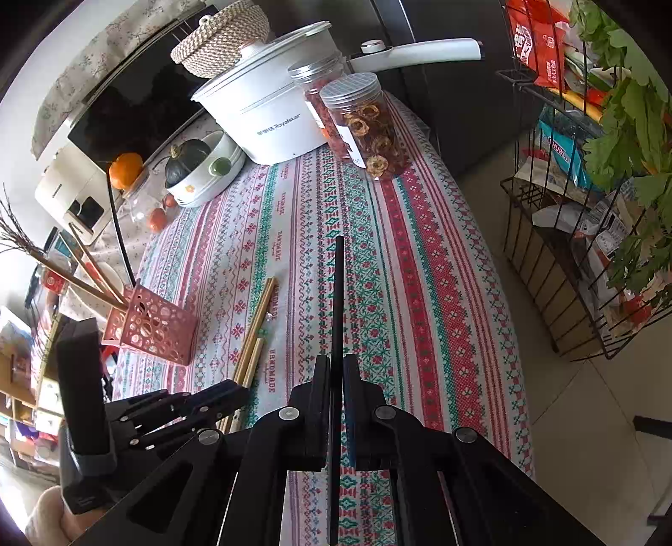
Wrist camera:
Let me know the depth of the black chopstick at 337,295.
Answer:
0.138 m
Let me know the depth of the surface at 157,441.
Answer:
0.107 m
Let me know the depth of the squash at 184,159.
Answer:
0.369 m
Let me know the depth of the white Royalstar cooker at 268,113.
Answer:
0.285 m
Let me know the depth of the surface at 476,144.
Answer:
0.537 m
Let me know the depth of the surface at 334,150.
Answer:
0.318 m
